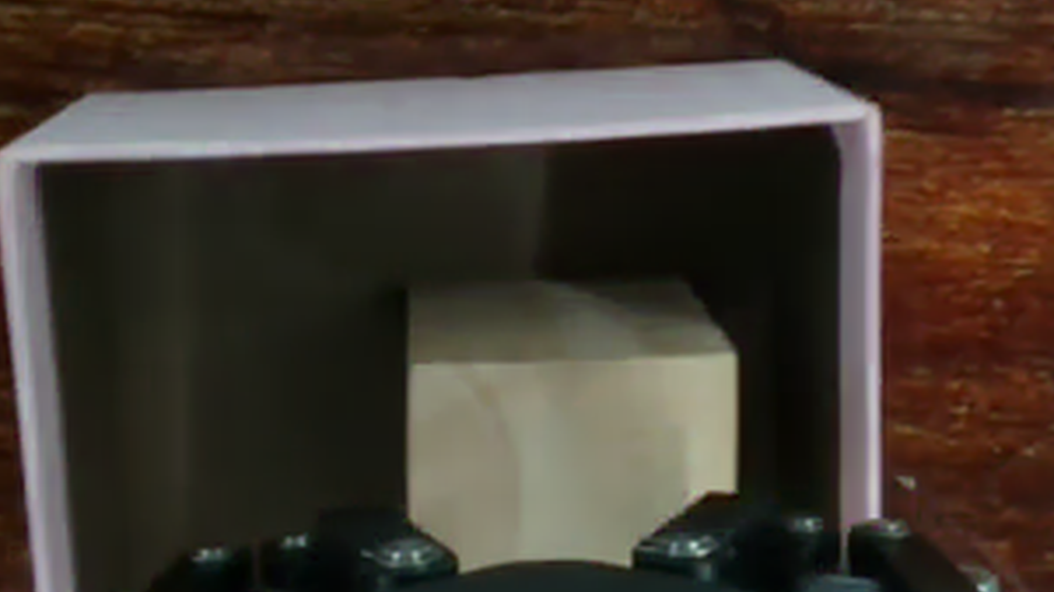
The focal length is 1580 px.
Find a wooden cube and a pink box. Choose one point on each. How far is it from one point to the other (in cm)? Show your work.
Wooden cube: at (569, 373), depth: about 28.2 cm
Pink box: at (229, 218), depth: about 33.3 cm
Offset in the image plane: about 7.5 cm
Depth offset = 33.3 - 28.2 = 5.1 cm
Distance = sqrt(offset in the image plane^2 + depth offset^2) = sqrt(7.5^2 + 5.1^2) = 9.1 cm
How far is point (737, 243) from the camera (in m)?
0.34
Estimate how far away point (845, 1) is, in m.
0.34
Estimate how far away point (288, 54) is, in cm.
33.1
